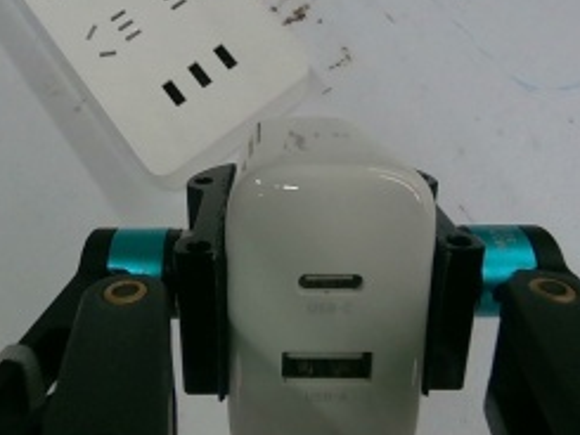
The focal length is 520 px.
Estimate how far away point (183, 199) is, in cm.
24.1
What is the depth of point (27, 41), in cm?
26.2
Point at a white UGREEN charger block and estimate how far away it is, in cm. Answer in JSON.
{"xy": [332, 206], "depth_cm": 7.3}
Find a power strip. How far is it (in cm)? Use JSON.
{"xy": [188, 65], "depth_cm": 22.6}
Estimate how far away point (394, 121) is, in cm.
24.7
